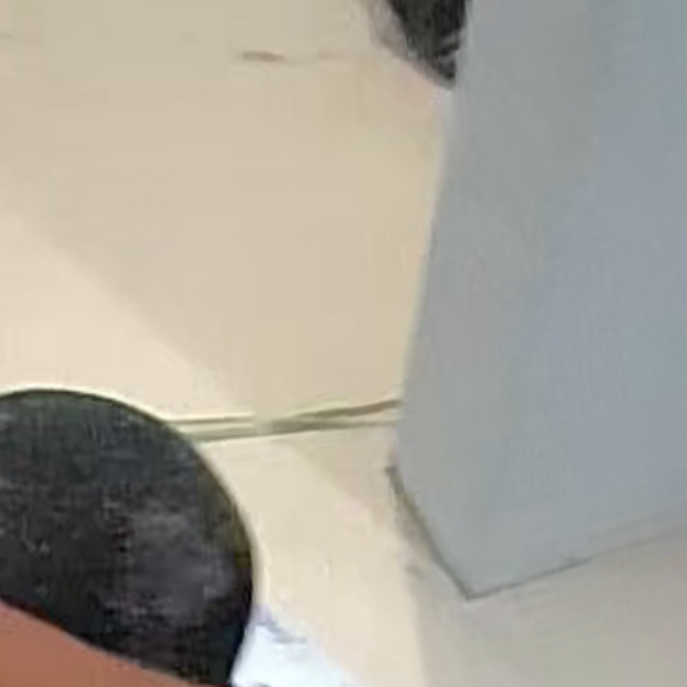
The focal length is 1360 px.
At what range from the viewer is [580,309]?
3.755 ft

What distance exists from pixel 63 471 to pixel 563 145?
627 mm

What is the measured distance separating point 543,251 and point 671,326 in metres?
0.15

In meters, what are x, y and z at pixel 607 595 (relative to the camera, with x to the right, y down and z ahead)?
(0.199, 0.190, 1.003)

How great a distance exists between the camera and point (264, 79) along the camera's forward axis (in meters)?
1.55

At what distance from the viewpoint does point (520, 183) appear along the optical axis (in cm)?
101.2

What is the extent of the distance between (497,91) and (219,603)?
57.9cm

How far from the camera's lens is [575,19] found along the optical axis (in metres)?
0.85

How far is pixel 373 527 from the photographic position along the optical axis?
102.3cm

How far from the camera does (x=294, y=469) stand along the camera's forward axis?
1.02 m

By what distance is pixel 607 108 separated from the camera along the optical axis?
0.94 meters

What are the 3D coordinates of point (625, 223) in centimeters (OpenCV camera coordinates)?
(22.2, -9.3, 106.7)

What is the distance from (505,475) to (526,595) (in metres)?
0.27

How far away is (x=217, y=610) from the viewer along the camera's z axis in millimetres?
430

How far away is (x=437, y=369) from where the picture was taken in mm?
1200

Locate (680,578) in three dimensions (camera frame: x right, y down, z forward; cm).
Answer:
(25.2, 17.6, 99.4)
